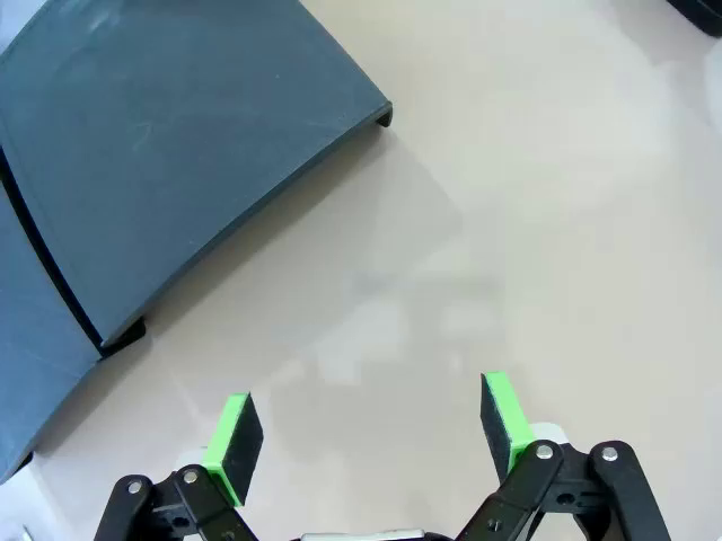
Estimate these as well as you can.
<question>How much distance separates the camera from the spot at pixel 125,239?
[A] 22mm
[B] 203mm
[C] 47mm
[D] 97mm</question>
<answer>[B] 203mm</answer>
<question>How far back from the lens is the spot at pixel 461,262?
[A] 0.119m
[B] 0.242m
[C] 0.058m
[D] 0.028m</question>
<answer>[B] 0.242m</answer>
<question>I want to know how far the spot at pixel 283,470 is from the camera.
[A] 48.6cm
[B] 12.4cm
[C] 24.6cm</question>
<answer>[C] 24.6cm</answer>
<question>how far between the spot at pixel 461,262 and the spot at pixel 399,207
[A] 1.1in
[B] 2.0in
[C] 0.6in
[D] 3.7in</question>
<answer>[B] 2.0in</answer>
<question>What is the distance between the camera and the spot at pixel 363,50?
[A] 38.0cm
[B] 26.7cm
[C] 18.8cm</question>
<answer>[B] 26.7cm</answer>
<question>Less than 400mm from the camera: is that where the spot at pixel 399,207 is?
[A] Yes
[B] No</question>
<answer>[A] Yes</answer>
